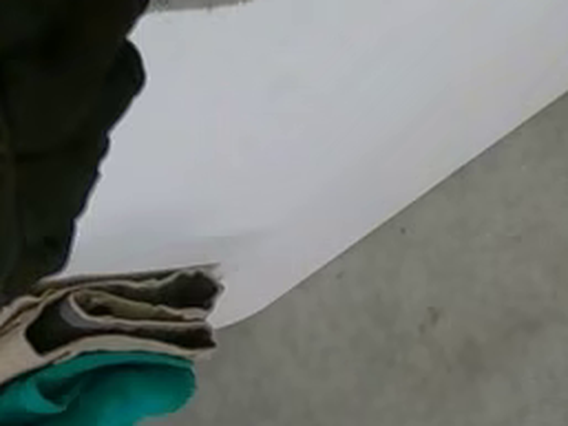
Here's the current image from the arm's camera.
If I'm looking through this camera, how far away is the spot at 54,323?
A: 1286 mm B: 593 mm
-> B
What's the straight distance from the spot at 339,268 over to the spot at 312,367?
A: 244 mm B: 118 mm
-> B
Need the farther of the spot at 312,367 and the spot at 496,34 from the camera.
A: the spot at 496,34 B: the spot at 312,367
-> B
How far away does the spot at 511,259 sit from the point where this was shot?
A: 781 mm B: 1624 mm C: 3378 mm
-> A
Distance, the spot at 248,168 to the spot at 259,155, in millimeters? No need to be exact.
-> 17 mm
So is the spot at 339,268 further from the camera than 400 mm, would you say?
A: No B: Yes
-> B
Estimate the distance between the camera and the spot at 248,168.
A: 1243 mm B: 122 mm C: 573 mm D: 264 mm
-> C
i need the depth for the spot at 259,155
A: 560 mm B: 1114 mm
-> A
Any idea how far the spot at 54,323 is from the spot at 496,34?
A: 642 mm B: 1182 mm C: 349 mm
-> C
